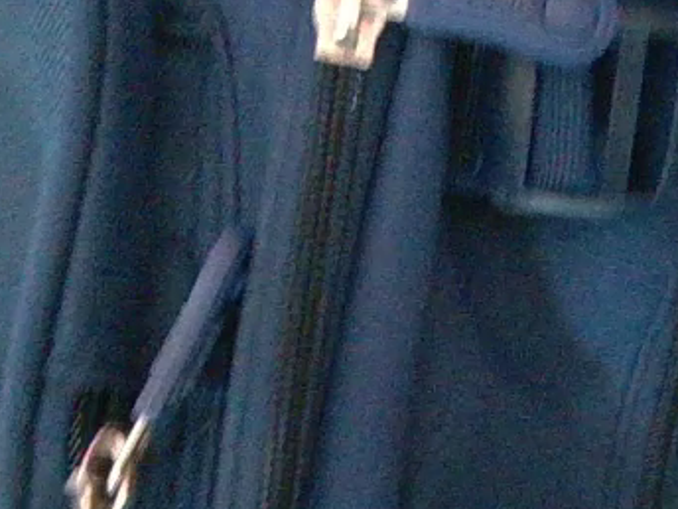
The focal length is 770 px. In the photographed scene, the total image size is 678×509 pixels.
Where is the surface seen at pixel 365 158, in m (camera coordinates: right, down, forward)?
(0.004, -0.013, 0.110)

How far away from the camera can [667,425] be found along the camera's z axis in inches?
5.78

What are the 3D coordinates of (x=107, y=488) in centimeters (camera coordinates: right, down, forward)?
(-3.2, 3.3, 10.9)

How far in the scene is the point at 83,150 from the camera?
0.377ft

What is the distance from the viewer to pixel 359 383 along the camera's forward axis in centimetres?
11.0

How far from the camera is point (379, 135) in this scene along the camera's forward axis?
112 millimetres

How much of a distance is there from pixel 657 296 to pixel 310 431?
79 mm

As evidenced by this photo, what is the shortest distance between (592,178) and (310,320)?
0.049m

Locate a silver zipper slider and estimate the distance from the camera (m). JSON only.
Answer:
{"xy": [363, 4], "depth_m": 0.109}

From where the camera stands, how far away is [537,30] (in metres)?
0.106

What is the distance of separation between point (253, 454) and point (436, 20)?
65 millimetres

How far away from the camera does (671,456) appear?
0.148 meters

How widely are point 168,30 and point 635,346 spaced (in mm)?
103

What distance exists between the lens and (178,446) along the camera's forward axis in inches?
4.59

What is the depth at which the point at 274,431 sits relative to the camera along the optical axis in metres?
0.107

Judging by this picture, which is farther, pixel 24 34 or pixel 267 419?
pixel 24 34

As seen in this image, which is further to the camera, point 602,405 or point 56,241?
point 602,405
